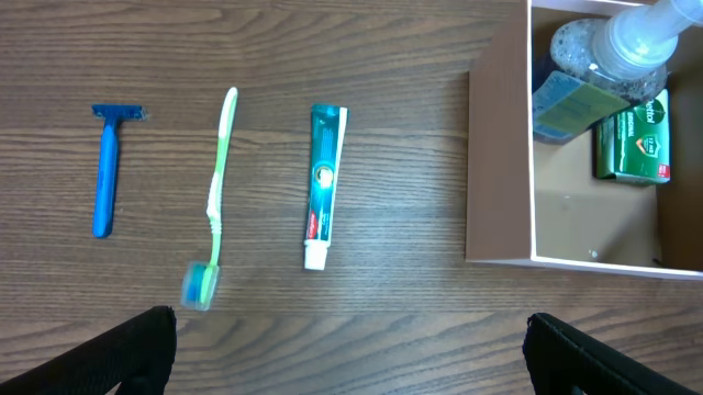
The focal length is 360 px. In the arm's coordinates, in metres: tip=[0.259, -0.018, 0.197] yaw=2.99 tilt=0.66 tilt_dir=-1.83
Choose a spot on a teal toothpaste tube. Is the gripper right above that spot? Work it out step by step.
Teal toothpaste tube: at (327, 114)
Where the gripper would land: (331, 288)
Gap right in the picture ≈ -0.006 m
Gap up in the picture ≈ 0.150 m
Picture right, in the arm's axes = (cos(yaw), sin(yaw)) = (cos(2.99), sin(2.99)) = (-0.989, 0.151)
Picture up, in the arm's axes = (-sin(yaw), cos(yaw)) = (-0.151, -0.989)
Move = gap right × picture right + gap up × picture up = -0.006 × (-0.989, 0.151) + 0.150 × (-0.151, -0.989) = (-0.017, -0.149) m
New position = tip + move = (0.259, -0.018) + (-0.017, -0.149) = (0.242, -0.167) m
Length of the move = √((-0.017)² + (-0.149)²) = 0.150 m
Lined up (within 0.02 m)? 0.150 ≥ 0.02, so no
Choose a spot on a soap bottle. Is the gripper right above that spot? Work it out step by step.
Soap bottle: at (599, 75)
Where the gripper would land: (331, 288)
Gap right in the picture ≈ 0.173 m
Gap up in the picture ≈ 0.142 m
Picture right, in the arm's axes = (cos(yaw), sin(yaw)) = (cos(2.99), sin(2.99)) = (-0.989, 0.151)
Picture up, in the arm's axes = (-sin(yaw), cos(yaw)) = (-0.151, -0.989)
Move = gap right × picture right + gap up × picture up = 0.173 × (-0.989, 0.151) + 0.142 × (-0.151, -0.989) = (-0.193, -0.114) m
New position = tip + move = (0.259, -0.018) + (-0.193, -0.114) = (0.066, -0.132) m
Length of the move = √((-0.193)² + (-0.114)²) = 0.224 m
Lined up (within 0.02 m)? 0.224 ≥ 0.02, so no
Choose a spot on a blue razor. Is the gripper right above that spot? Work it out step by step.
Blue razor: at (118, 113)
Where the gripper would land: (331, 288)
Gap right in the picture ≈ -0.184 m
Gap up in the picture ≈ 0.144 m
Picture right, in the arm's axes = (cos(yaw), sin(yaw)) = (cos(2.99), sin(2.99)) = (-0.989, 0.151)
Picture up, in the arm's axes = (-sin(yaw), cos(yaw)) = (-0.151, -0.989)
Move = gap right × picture right + gap up × picture up = -0.184 × (-0.989, 0.151) + 0.144 × (-0.151, -0.989) = (0.160, -0.170) m
New position = tip + move = (0.259, -0.018) + (0.160, -0.170) = (0.419, -0.188) m
Length of the move = √(0.160² + (-0.170)²) = 0.233 m
Lined up (within 0.02 m)? 0.233 ≥ 0.02, so no
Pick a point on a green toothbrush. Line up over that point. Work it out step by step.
Green toothbrush: at (201, 278)
Where the gripper would land: (331, 288)
Gap right in the picture ≈ -0.101 m
Gap up in the picture ≈ 0.008 m
Picture right, in the arm's axes = (cos(yaw), sin(yaw)) = (cos(2.99), sin(2.99)) = (-0.989, 0.151)
Picture up, in the arm's axes = (-sin(yaw), cos(yaw)) = (-0.151, -0.989)
Move = gap right × picture right + gap up × picture up = -0.101 × (-0.989, 0.151) + 0.008 × (-0.151, -0.989) = (0.099, -0.023) m
New position = tip + move = (0.259, -0.018) + (0.099, -0.023) = (0.358, -0.041) m
Length of the move = √(0.099² + (-0.023)²) = 0.102 m
Lined up before the move (within 0.02 m)? 0.102 ≥ 0.02, so no
